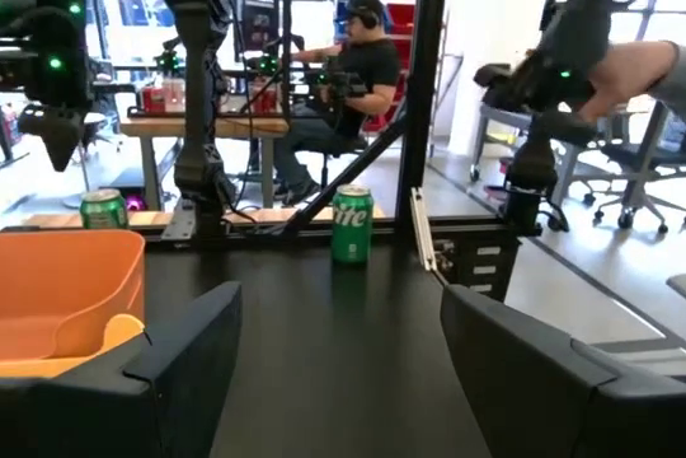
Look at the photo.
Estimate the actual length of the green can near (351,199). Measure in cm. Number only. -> 12.8
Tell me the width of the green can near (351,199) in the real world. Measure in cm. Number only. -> 6.1
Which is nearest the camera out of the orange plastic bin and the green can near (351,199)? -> orange plastic bin
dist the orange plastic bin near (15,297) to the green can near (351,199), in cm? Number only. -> 47.6
